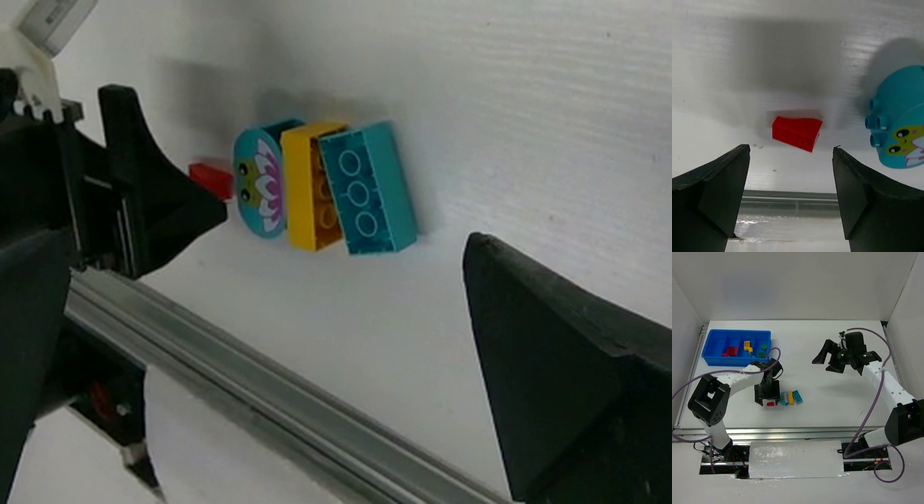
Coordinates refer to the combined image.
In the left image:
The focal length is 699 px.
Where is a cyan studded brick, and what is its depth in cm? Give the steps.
Location: (366, 190)
Endpoints: (353, 130), (384, 252)
Apparent size = √((384 - 353)² + (252 - 130)²) = 126 px
True size ≈ 6.3 cm
Distance from the camera = focal length · true size / apparent size = 699 · 6.3 / 126 = 34.9 cm
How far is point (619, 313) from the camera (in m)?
0.098
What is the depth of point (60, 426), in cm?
73.0
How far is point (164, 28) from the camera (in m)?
0.460
